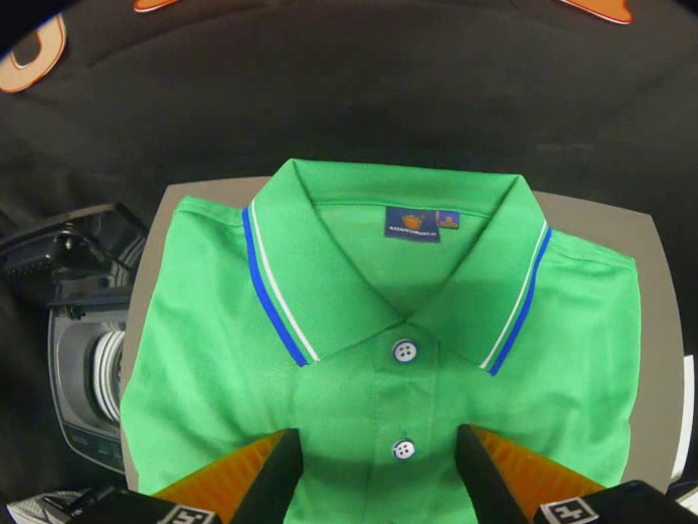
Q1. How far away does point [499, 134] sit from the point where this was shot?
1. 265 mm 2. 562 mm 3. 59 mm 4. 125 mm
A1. 2

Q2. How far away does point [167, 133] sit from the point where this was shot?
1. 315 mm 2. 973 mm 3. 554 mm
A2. 3

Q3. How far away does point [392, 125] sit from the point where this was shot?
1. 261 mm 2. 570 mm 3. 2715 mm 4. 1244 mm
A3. 2

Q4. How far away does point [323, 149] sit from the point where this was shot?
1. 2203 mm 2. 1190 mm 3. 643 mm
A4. 3

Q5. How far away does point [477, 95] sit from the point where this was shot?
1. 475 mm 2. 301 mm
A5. 1

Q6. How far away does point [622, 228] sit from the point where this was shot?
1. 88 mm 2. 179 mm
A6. 2

